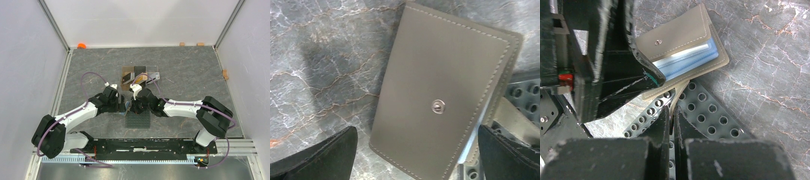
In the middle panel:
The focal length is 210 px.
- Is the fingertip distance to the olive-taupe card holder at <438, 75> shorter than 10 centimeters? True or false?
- True
